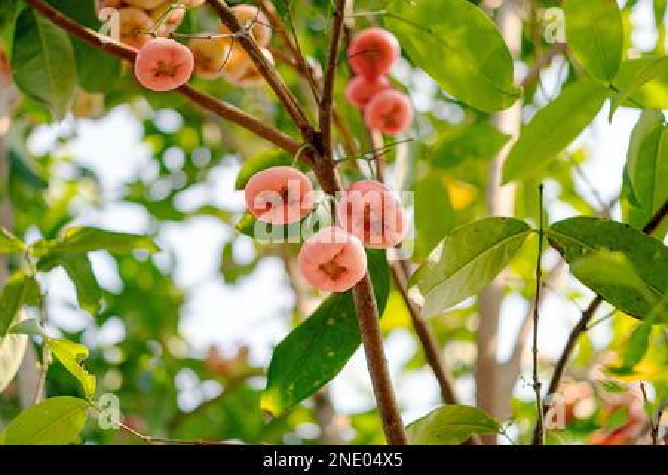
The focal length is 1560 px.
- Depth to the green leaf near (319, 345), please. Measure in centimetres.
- 109.0 centimetres.
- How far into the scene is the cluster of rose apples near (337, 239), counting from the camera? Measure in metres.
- 0.904 metres.
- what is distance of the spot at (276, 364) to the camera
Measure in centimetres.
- 108.8 centimetres.
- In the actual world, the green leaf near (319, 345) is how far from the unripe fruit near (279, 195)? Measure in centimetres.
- 19.5 centimetres.
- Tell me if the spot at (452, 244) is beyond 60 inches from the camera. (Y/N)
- N.
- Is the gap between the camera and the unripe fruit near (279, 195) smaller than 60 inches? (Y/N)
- Y.
